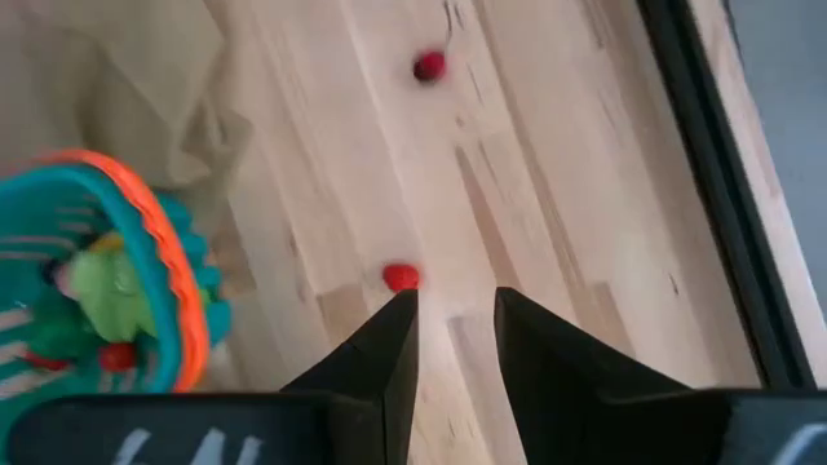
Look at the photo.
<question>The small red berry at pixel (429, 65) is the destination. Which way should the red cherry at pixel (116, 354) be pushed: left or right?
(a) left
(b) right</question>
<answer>(b) right</answer>
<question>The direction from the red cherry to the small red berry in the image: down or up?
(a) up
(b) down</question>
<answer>(a) up</answer>
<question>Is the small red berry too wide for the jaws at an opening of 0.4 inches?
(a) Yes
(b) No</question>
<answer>(a) Yes</answer>
